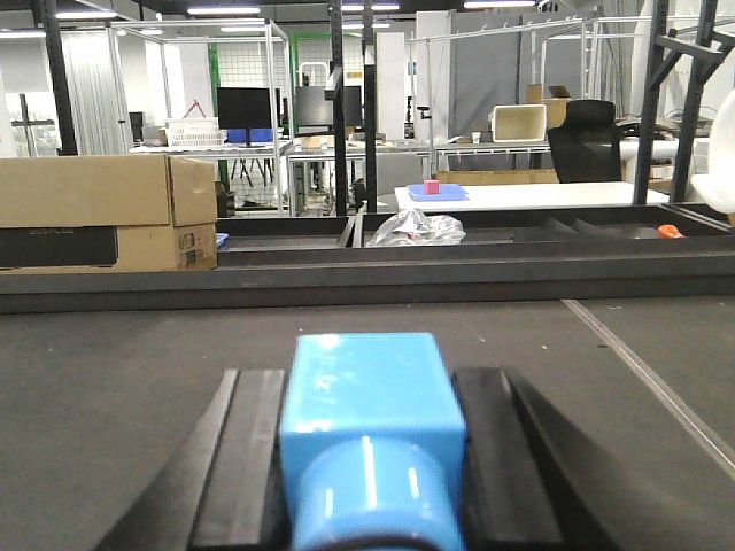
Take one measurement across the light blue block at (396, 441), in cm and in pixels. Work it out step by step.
Actual span ~ 2.7 cm
Edges: (280, 441), (464, 441)
Apparent span = 464 - 280 = 184 px
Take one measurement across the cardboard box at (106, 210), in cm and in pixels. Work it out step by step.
Actual span ~ 21.2 cm
Edges: (106, 157), (108, 271)
Apparent span = sqrt((108 - 106)**2 + (271 - 157)**2) = 114 px
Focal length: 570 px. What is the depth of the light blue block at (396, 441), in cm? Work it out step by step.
Depth = focal length * actual span / apparent span = 570 * 2.7 / 184 = 8.4 cm
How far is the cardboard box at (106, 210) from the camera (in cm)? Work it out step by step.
Depth = focal length * actual span / apparent span = 570 * 21.2 / 114 = 106.0 cm
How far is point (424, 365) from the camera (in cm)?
10.0
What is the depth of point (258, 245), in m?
1.806
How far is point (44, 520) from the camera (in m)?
0.535
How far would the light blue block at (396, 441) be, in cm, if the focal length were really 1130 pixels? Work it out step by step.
Depth = focal length * actual span / apparent span = 1130 * 2.7 / 184 = 16.6 cm
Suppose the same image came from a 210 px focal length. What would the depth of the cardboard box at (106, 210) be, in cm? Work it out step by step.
Depth = focal length * actual span / apparent span = 210 * 21.2 / 114 = 39.1 cm
